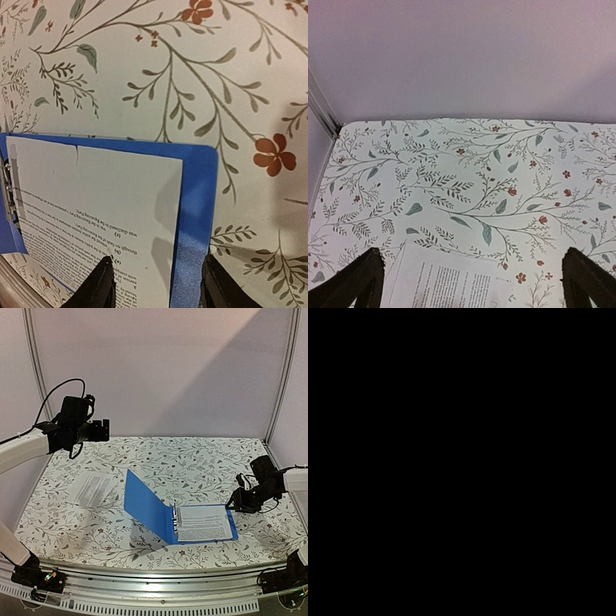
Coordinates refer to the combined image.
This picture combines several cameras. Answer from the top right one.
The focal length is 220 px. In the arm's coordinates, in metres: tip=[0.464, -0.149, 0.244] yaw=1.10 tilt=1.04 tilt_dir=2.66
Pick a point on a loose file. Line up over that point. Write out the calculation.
Loose file: at (448, 282)
Going straight down, the gripper lands at: (468, 278)
Gap right in the picture ≈ -0.031 m
Gap up in the picture ≈ -0.008 m
Picture right, in the arm's axes = (cos(yaw), sin(yaw)) = (cos(1.10), sin(1.10)) = (0.454, 0.891)
Picture up, in the arm's axes = (-sin(yaw), cos(yaw)) = (-0.891, 0.454)
Move = gap right · picture right + gap up · picture up = -0.031 · (0.454, 0.891) + (-0.008) · (-0.891, 0.454) = (-0.007, -0.031) m
Target = tip + move = (0.464, -0.149) + (-0.007, -0.031) = (0.457, -0.180) m
Distance to move = √((-0.007)² + (-0.031)²) = 0.032 m
Already lined up (within 0.02 m)? 0.032 ≥ 0.02, so no
